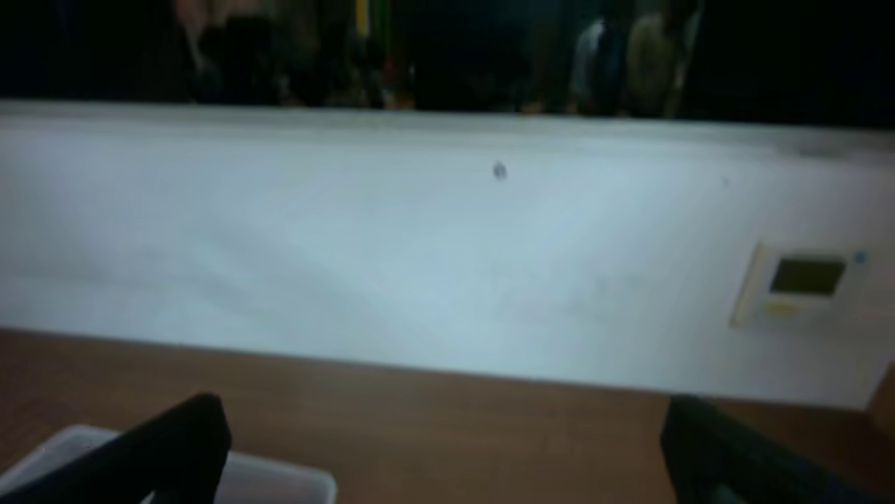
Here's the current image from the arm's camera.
how far forward must the claw go to be level with the container seen at (x=280, y=480)
Answer: 238 millimetres.
With depth held fixed, what translation aligns the gripper with the container seen at (x=280, y=480)?
Answer: 163 millimetres left; 321 millimetres down.
